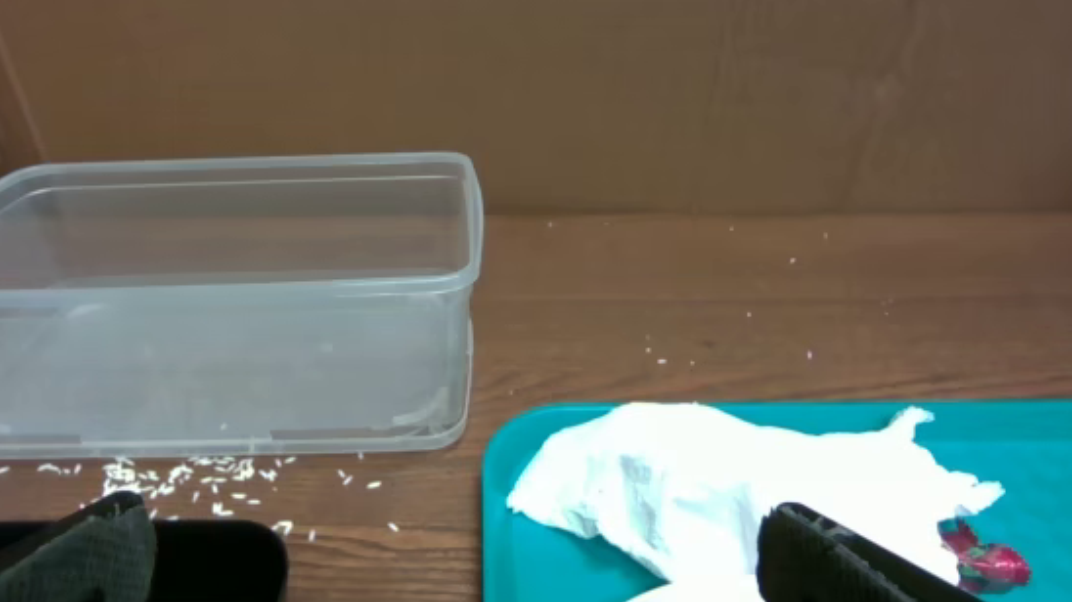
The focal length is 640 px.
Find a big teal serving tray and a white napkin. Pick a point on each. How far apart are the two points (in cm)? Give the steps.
Big teal serving tray: at (560, 577), depth ~ 26.8 cm
White napkin: at (664, 477), depth ~ 26.3 cm
Offset across the image ~ 6.1 cm
Depth offset = 26.8 - 26.3 = 0.5 cm
Straight-line distance = sqrt(offset across the image**2 + depth offset**2) = sqrt(6.1**2 + 0.5**2) = 6.1 cm
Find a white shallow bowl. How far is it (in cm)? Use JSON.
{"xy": [728, 601], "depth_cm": 23.9}
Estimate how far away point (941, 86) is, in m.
0.53
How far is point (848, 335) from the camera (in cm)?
42.1
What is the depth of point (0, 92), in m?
0.59
